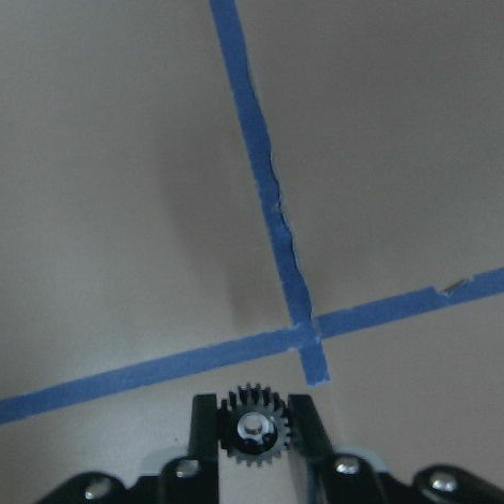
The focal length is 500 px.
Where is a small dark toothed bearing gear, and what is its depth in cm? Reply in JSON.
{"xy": [254, 420], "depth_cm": 14.7}
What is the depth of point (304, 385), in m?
0.207
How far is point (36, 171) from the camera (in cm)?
20.1
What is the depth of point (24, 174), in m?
0.201
